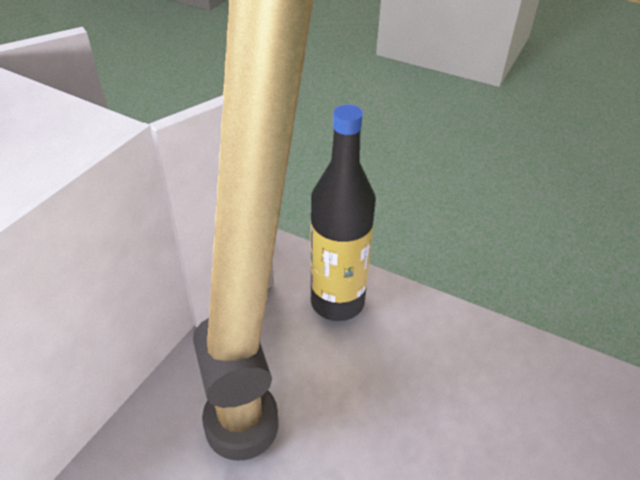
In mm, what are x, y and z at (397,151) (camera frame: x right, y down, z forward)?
(301, -343, 2308)

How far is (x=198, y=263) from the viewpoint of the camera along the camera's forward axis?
0.709 meters

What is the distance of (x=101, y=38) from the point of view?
2.932 meters

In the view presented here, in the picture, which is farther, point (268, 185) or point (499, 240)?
point (499, 240)

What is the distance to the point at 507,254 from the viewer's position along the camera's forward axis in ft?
6.304

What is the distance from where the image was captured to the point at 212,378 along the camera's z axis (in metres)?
0.549

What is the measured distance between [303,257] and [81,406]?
1.209 ft

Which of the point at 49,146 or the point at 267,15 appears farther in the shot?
the point at 49,146

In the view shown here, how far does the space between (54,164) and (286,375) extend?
371 millimetres

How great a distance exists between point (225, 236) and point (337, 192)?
22.6 centimetres

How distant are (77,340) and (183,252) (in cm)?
15.0

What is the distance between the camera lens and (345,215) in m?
0.665

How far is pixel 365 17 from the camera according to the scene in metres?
3.145

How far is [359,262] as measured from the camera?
727mm

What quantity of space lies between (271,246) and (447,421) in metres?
0.358

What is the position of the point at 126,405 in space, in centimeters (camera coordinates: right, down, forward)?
(-22.9, 19.6, 70.5)

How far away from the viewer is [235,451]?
639 mm

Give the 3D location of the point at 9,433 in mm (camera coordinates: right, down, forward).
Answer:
(-289, 180, 554)

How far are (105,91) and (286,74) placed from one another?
8.068ft

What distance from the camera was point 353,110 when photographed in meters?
0.615

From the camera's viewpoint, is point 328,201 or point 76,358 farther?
point 328,201

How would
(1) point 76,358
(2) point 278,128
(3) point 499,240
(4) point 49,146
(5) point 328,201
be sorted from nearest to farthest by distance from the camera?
(2) point 278,128
(4) point 49,146
(1) point 76,358
(5) point 328,201
(3) point 499,240

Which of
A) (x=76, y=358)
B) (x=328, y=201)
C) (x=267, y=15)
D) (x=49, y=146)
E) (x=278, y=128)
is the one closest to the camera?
(x=267, y=15)
